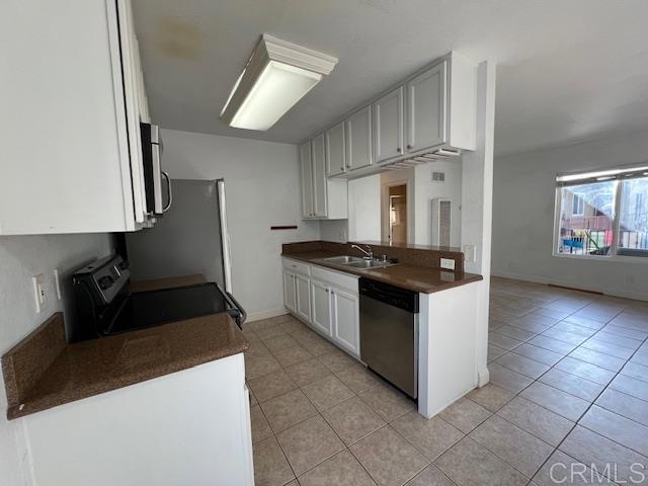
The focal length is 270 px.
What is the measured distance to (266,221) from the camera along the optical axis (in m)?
3.70

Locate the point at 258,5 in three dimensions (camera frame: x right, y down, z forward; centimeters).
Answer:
(-33, -122, 136)

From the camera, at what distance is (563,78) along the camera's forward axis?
2.24 metres

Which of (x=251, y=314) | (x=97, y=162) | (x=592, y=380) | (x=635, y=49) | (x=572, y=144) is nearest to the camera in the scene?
(x=97, y=162)

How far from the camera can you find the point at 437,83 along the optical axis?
187cm

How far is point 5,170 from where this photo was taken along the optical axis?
2.26 feet

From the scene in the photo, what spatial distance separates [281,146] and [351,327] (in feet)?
8.69

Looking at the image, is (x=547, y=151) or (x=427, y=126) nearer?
(x=427, y=126)

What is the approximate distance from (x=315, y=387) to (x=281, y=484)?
2.67ft

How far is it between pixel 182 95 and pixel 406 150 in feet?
6.40

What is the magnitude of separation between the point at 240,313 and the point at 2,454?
0.93 meters

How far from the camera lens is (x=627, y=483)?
1372 millimetres

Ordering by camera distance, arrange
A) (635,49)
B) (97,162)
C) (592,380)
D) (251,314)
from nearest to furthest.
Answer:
(97,162) < (635,49) < (592,380) < (251,314)

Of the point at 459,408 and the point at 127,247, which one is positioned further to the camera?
the point at 127,247

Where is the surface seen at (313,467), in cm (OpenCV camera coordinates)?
(-6, 128, 151)

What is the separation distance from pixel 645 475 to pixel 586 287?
4151 mm

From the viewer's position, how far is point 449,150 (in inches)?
77.0

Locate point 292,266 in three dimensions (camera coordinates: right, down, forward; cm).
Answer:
(-43, 32, 357)

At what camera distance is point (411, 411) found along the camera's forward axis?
1.90 meters

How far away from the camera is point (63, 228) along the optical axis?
0.75 m

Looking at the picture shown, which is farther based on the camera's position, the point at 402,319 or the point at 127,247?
the point at 127,247

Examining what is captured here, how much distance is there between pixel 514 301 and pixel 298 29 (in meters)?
4.56

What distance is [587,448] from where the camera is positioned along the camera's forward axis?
1573mm
